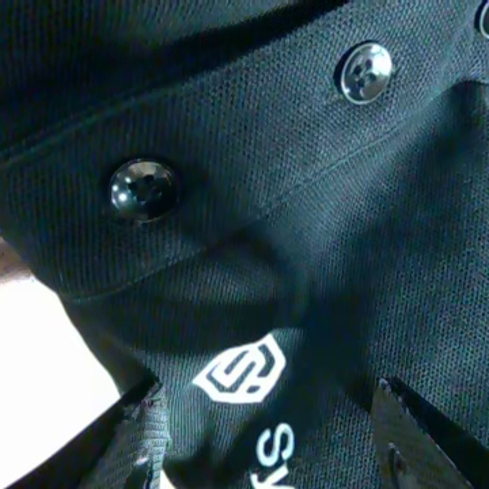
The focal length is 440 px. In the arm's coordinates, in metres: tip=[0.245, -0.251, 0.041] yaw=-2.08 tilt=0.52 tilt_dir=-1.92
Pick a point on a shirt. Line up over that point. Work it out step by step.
Shirt: pixel (376, 245)
Where the gripper would land: (253, 385)
Error right in the image ~ 0.032 m
Error up in the image ~ 0.029 m
Image right, in the arm's axes = (cos(yaw), sin(yaw)) = (cos(-2.08), sin(-2.08)) = (-0.487, -0.873)
Image up, in the arm's axes = (-sin(yaw), cos(yaw)) = (0.873, -0.487)
Move = error right * image right + error up * image up = 0.032 * (-0.487, -0.873) + 0.029 * (0.873, -0.487) = (0.010, -0.042) m
New position = tip + move = (0.245, -0.251) + (0.010, -0.042) = (0.255, -0.293) m
Length of the move = sqrt(0.010**2 + (-0.042)**2) = 0.043 m
Lined up before moving (within 0.02 m)? 0.043 >= 0.02, so no
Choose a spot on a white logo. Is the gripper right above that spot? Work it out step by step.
White logo: pixel (238, 370)
Where the gripper would land: (253, 385)
Error right in the image ~ -0.004 m
Error up in the image ~ 0.005 m
Image right, in the arm's axes = (cos(yaw), sin(yaw)) = (cos(-2.08), sin(-2.08)) = (-0.487, -0.873)
Image up, in the arm's axes = (-sin(yaw), cos(yaw)) = (0.873, -0.487)
Move = error right * image right + error up * image up = -0.004 * (-0.487, -0.873) + 0.005 * (0.873, -0.487) = (0.006, 0.001) m
New position = tip + move = (0.245, -0.251) + (0.006, 0.001) = (0.251, -0.250) m
Length of the move = sqrt(0.006**2 + 0.001**2) = 0.006 m
Lined up (within 0.02 m)? 0.006 < 0.02, so yes
